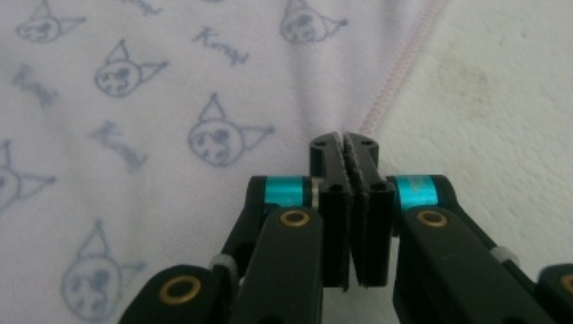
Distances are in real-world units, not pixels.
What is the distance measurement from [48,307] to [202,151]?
6.5 cm

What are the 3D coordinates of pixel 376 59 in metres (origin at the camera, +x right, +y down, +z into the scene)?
(0.035, -0.040, 0.131)

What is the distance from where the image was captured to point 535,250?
0.315 ft

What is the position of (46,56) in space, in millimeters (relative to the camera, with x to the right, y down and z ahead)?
(-103, -46, 153)

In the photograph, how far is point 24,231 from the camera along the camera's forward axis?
0.391 feet

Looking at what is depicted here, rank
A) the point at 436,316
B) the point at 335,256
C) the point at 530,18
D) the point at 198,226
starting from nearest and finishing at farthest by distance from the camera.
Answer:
1. the point at 436,316
2. the point at 335,256
3. the point at 198,226
4. the point at 530,18

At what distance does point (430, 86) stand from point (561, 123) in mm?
44

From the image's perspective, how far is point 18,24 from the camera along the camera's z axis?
164 millimetres

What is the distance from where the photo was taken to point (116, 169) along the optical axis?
12.5cm

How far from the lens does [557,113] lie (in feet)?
0.370

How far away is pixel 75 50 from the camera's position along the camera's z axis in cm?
15.3

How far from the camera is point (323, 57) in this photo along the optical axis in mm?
135

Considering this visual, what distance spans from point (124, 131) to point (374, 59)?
98 mm

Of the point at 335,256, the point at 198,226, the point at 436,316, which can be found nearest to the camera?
the point at 436,316

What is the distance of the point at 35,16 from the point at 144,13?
0.174ft

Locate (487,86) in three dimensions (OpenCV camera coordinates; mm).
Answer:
(73, -27, 121)

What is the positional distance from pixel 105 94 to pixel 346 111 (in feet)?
0.311

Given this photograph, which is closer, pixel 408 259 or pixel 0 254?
pixel 408 259

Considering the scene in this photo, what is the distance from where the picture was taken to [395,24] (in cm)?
13.8

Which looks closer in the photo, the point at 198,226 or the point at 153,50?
the point at 198,226

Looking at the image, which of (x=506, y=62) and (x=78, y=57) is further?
(x=78, y=57)

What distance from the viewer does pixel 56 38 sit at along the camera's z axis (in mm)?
157

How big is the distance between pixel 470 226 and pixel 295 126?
6.7cm
